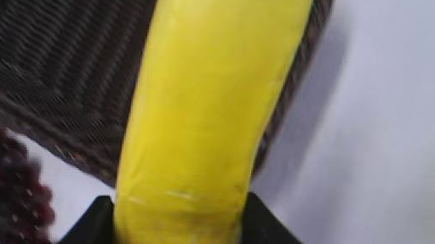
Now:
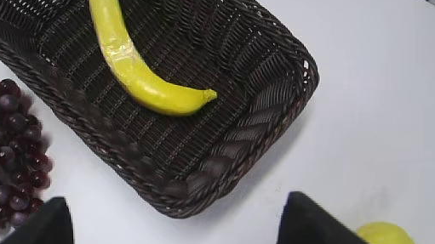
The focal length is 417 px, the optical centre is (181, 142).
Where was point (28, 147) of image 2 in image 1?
[14, 179]
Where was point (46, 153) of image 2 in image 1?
[39, 180]
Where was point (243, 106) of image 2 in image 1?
hidden
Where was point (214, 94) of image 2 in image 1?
hidden
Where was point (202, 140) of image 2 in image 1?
hidden
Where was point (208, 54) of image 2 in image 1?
out of view
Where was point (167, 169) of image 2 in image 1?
hidden
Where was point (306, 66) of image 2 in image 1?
out of view
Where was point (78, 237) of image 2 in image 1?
out of view
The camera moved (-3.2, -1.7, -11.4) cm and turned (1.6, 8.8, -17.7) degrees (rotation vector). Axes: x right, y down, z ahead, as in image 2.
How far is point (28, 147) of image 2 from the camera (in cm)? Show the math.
Match in image 1: (14, 179)
Lens distortion: small
Without the rotation = (14, 179) rotated by (-1.6, -8.8, 17.7) degrees = (-71, 127)
Disparity in x = -71 - 28 = -99 px
Pixels from centre = -71 - 181 = -252 px
Depth = (focal length × move right - pixels from centre × move ahead) / disparity = (417 × (-3.2) - (-252) × (-11.4)) / (-99) = (-1334.4 - 2872.8) / (-99) = -4207.2 / (-99) = 42.5 cm
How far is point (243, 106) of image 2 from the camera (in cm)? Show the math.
Match in image 1: hidden, so can't triangulate
Depth by eye ≈ 43.6 cm
